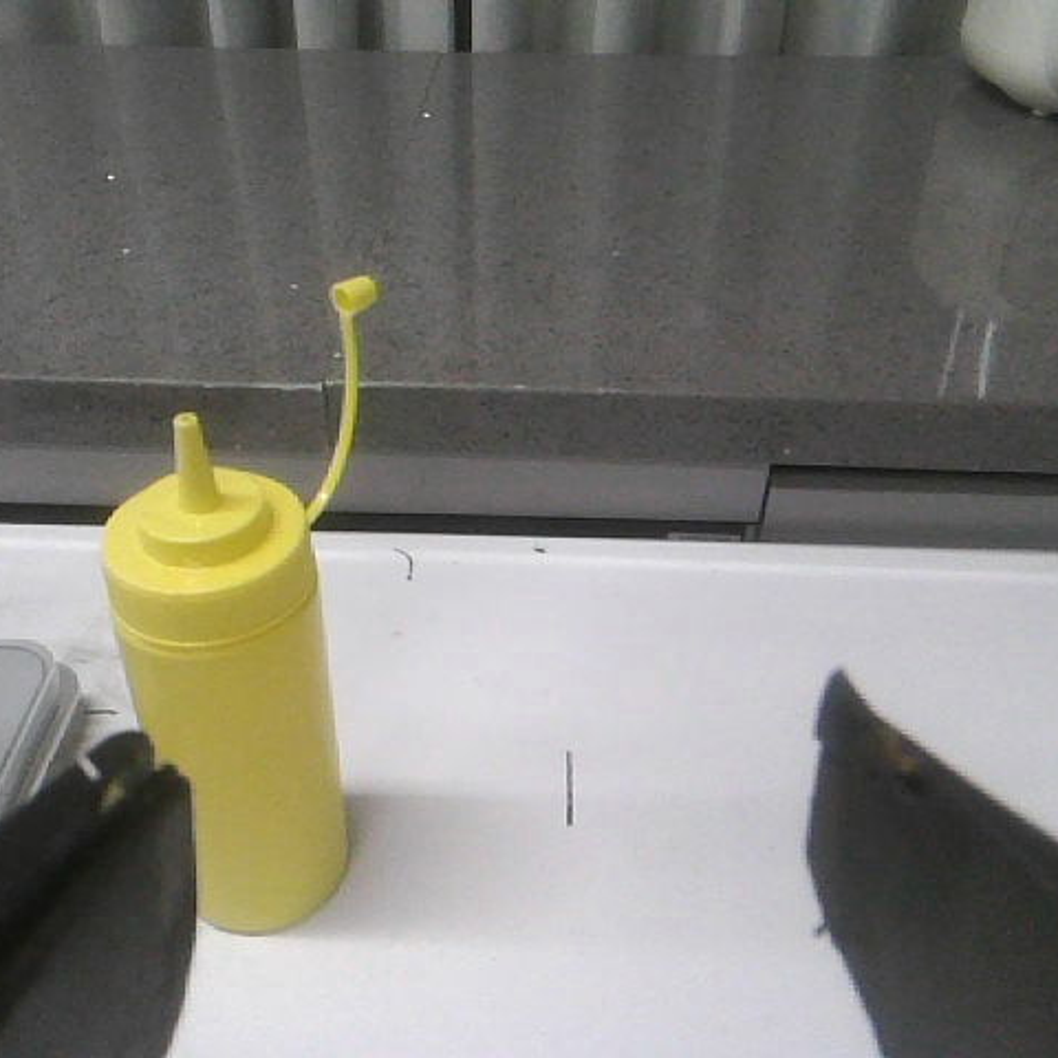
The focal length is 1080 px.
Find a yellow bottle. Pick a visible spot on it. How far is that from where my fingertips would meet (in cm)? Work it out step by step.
Where the fingertips would meet: at (499, 801), depth: about 11.7 cm
Yellow bottle: at (210, 563), depth: about 30.6 cm
Ahead = object depth - fingertip depth = 30.6 - 11.7 = 18.9 cm
Right of the fingertips: about -7.6 cm
Down from the fingertips: about -1.5 cm
Total distance = sqrt(ahead^2 + right^2 + down^2) = sqrt(18.9^2 + (-7.6)^2 + (-1.5)^2) = 20.4 cm
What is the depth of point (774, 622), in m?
0.526
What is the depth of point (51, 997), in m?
0.085
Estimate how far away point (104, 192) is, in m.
0.733
